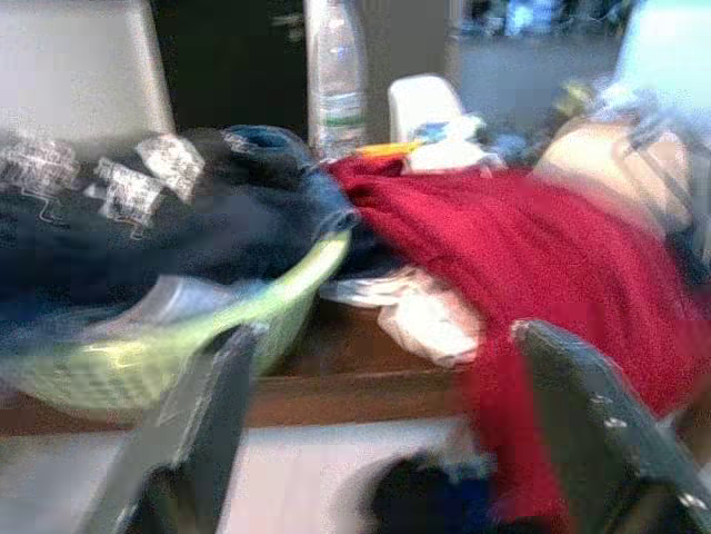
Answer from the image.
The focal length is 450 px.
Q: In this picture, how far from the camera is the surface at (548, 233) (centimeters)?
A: 39.8 cm
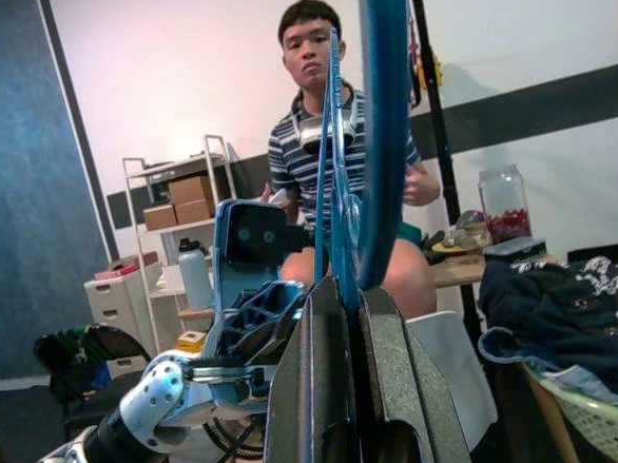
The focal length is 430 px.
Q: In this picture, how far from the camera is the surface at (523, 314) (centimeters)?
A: 48.9 cm
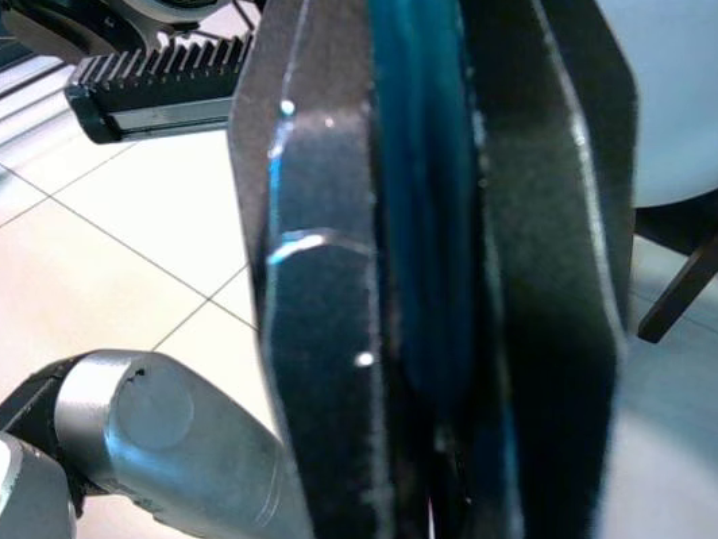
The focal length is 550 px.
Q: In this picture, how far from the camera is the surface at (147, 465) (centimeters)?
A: 34.4 cm
